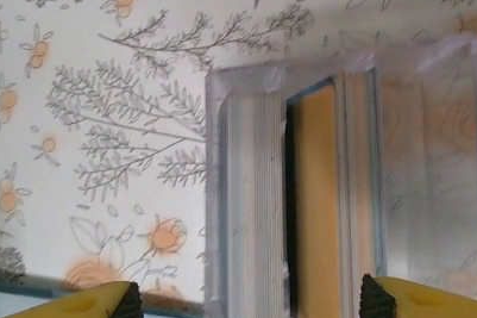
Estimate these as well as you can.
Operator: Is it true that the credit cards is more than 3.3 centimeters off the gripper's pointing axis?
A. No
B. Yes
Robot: A.
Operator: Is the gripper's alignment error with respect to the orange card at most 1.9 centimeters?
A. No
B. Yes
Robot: A.
